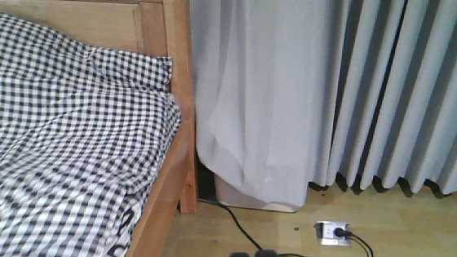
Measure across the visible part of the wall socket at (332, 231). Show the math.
Actual size ≈ 8.9 cm
Edges: (332, 221), (332, 245)
Apparent size = 245 - 221 = 24 px
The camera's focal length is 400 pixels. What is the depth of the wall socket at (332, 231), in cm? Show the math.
Depth = focal length · actual size / apparent size = 400 · 8.9 / 24 = 148.3 cm
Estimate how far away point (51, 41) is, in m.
1.121
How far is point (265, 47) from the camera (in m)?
1.249
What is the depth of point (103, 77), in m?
1.057
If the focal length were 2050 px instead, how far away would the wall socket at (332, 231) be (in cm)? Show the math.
Depth = focal length · actual size / apparent size = 2050 · 8.9 / 24 = 760.2 cm
